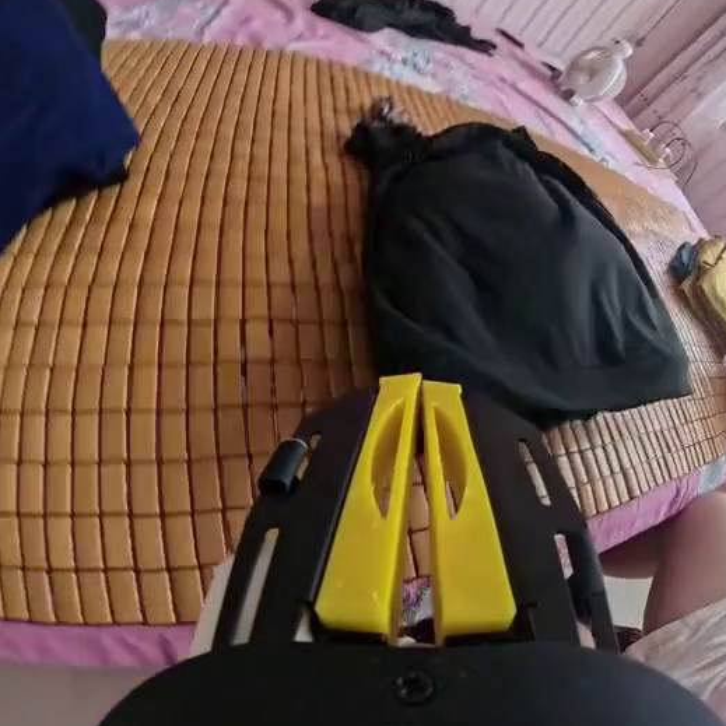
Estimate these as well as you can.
Prompt: Check which of the point at (711, 147) and the point at (217, 287) is farther from the camera.
1. the point at (711, 147)
2. the point at (217, 287)
Response: 1.

Prompt: Work out how far the point at (551, 41) is from the camera's viewpoint.
1. 2.572 metres
2. 1.492 metres
Response: 2.

Prompt: Please estimate how far the point at (711, 147) lies from the point at (502, 617).
1. 4.400 metres
2. 2.721 metres
Response: 2.

Prompt: closer to camera: the point at (195, 56) or the point at (395, 35)?
1. the point at (395, 35)
2. the point at (195, 56)
Response: 2.

